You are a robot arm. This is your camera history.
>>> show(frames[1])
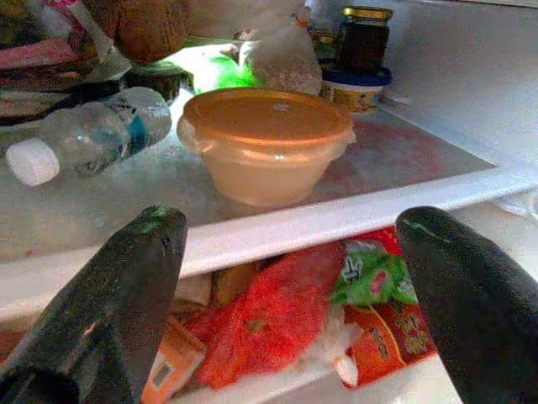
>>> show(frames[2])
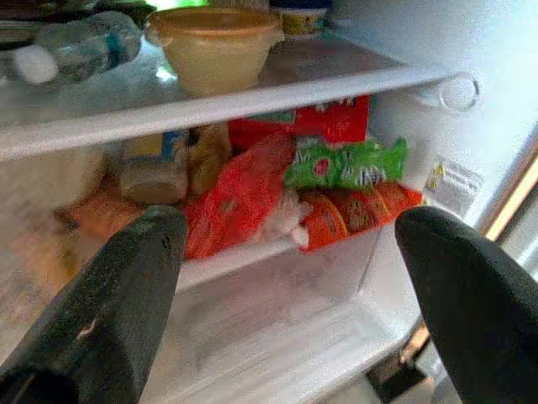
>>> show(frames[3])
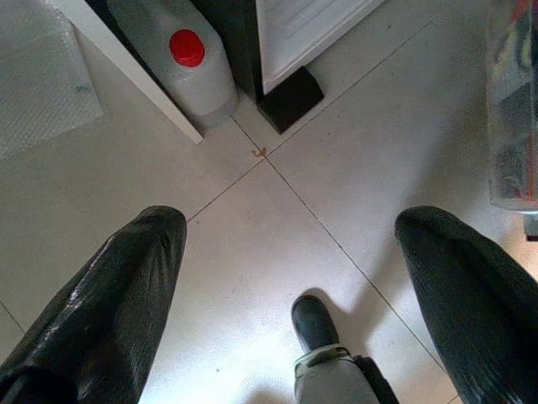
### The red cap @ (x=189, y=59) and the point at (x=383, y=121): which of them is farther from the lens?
The point at (x=383, y=121)

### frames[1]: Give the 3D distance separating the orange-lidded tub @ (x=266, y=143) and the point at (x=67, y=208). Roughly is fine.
Approx. 14 centimetres

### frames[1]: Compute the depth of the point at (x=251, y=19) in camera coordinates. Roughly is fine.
Approx. 41 centimetres

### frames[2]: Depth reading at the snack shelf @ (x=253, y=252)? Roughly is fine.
Approx. 43 centimetres

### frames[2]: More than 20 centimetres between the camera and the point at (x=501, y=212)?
Yes

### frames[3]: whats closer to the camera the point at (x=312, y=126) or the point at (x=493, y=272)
The point at (x=493, y=272)

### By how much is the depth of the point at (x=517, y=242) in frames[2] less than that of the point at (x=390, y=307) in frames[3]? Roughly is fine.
24 centimetres

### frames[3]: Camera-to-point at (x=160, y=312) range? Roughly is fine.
Approx. 8 centimetres

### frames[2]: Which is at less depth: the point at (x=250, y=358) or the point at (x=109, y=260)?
The point at (x=109, y=260)

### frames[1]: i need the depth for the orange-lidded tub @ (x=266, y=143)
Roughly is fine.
Approx. 22 centimetres

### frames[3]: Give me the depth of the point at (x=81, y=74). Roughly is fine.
Approx. 66 centimetres

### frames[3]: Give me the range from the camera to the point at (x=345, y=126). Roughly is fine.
Approx. 66 centimetres

